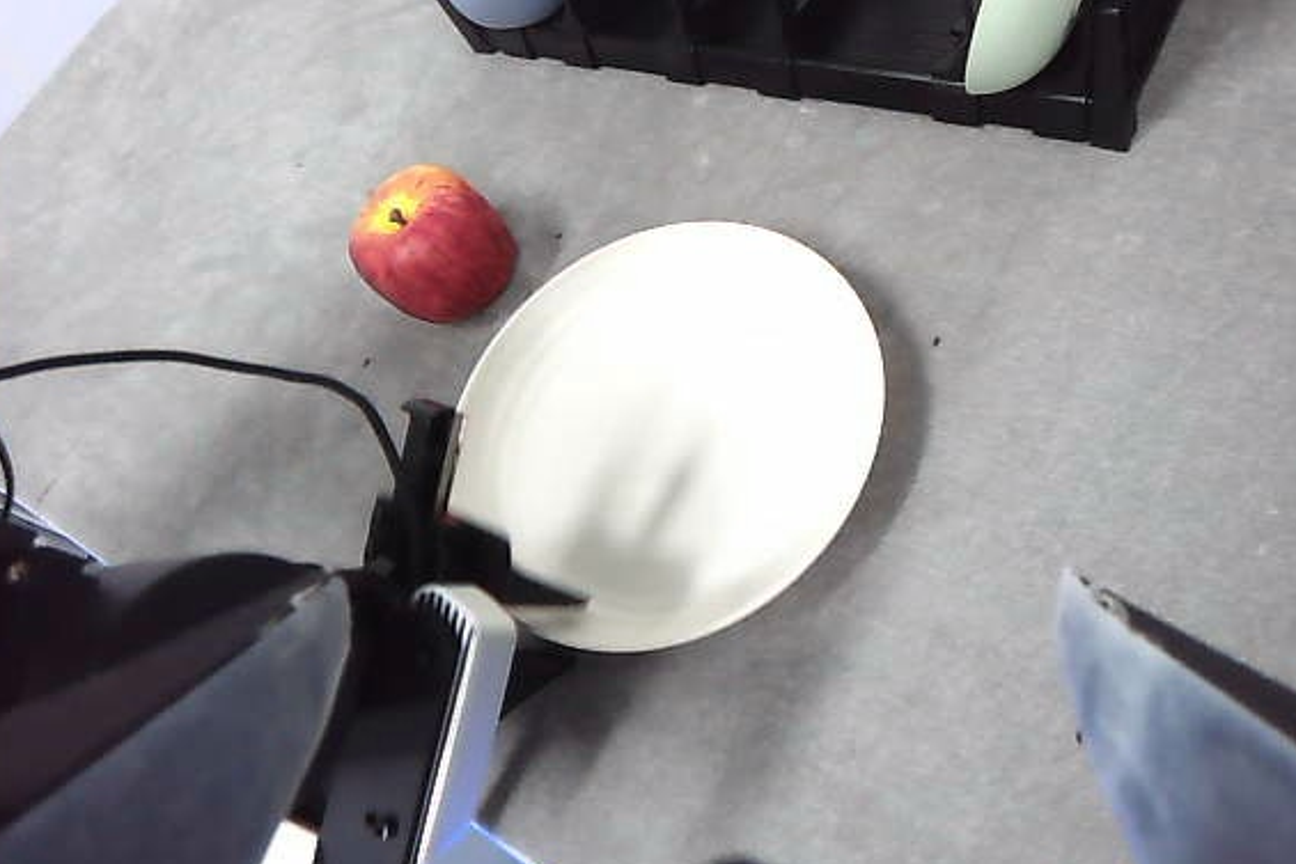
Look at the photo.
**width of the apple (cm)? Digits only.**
7.7

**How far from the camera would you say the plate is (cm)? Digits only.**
46.2

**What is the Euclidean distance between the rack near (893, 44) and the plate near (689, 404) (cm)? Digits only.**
20.7

